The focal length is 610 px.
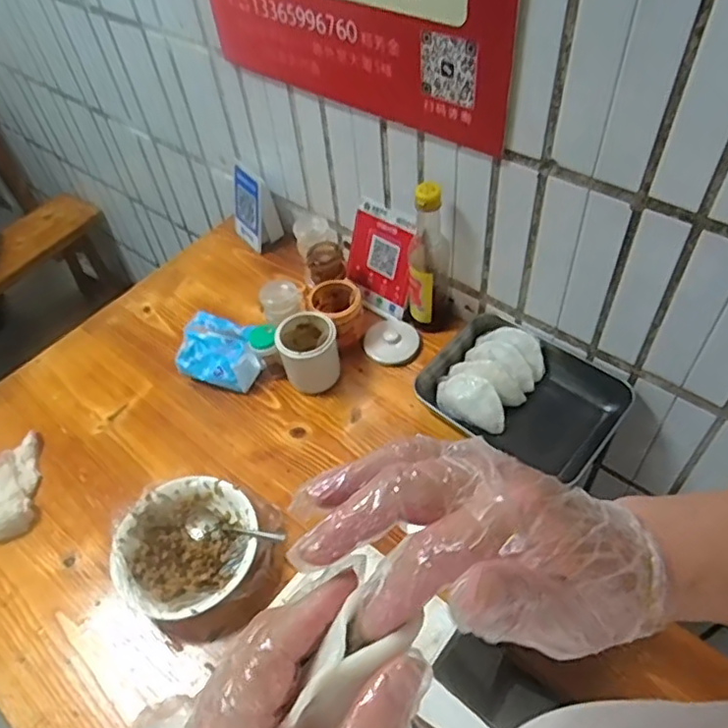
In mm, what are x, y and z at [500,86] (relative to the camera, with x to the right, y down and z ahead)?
(149, -302, 663)

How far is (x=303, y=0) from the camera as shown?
0.76 m

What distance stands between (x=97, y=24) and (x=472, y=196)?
2.656 feet

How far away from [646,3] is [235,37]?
0.59m

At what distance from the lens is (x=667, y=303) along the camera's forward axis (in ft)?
2.39

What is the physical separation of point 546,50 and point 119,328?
77.1 centimetres

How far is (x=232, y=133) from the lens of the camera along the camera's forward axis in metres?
1.06

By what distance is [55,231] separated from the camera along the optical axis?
67.12 inches

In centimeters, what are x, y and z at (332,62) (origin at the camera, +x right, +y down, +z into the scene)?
(-4.1, -39.4, 79.5)

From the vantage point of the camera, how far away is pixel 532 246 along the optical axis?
799 mm

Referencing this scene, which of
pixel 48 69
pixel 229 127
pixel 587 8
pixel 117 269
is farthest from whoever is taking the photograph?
pixel 117 269

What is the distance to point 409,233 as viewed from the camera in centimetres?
90.8

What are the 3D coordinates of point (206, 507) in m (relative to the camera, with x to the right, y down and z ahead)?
(-0.201, 0.183, 0.779)

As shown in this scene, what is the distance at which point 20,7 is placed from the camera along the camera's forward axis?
1.27m

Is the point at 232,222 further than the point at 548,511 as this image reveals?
Yes

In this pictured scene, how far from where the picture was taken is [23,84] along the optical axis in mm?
1534

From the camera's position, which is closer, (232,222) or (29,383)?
(29,383)

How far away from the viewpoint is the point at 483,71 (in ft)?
2.17

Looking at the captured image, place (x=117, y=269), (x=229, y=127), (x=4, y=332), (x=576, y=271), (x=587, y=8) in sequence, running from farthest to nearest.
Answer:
(x=4, y=332) → (x=117, y=269) → (x=229, y=127) → (x=576, y=271) → (x=587, y=8)

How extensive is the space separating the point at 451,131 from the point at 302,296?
319 mm

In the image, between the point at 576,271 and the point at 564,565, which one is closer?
the point at 564,565

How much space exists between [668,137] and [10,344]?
216.8 centimetres

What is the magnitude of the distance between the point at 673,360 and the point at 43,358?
3.118 feet
